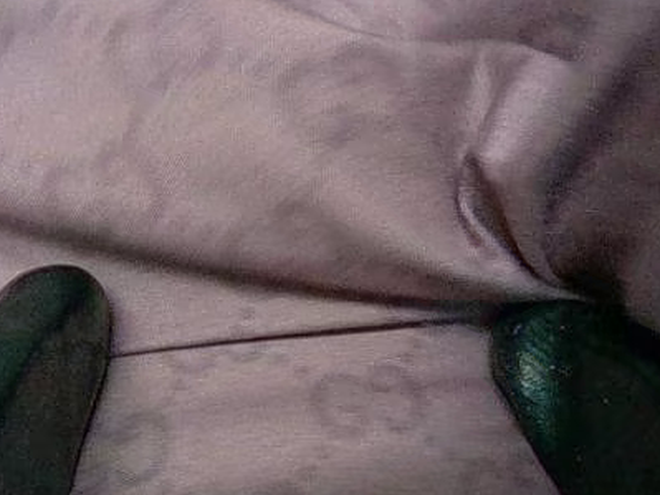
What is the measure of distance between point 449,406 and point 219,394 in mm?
32

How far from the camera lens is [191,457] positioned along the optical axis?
8.7 centimetres

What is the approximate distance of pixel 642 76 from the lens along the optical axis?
2.60 inches

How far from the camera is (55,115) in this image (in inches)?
3.92

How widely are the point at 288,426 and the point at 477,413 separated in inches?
1.01

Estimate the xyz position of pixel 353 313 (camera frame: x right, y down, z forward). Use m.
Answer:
(0.003, 0.010, 0.098)

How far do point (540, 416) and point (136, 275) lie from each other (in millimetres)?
60

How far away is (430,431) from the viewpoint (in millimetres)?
90

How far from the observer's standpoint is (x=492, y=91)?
9.0 cm

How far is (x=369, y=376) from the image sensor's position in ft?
0.309

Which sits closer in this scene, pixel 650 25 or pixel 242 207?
pixel 650 25

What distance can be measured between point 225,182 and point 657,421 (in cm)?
6.0

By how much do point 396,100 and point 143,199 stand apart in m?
0.039

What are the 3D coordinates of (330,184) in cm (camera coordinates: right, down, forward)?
(0.0, -0.8, 9.2)

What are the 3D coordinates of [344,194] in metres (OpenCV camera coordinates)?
(0.002, -0.007, 0.092)

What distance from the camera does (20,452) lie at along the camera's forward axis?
64mm

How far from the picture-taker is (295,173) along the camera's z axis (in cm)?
9.3

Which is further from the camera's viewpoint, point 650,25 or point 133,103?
point 133,103

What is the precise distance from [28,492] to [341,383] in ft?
0.142

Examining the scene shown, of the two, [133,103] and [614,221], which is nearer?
[614,221]

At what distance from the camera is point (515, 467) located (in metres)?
0.090
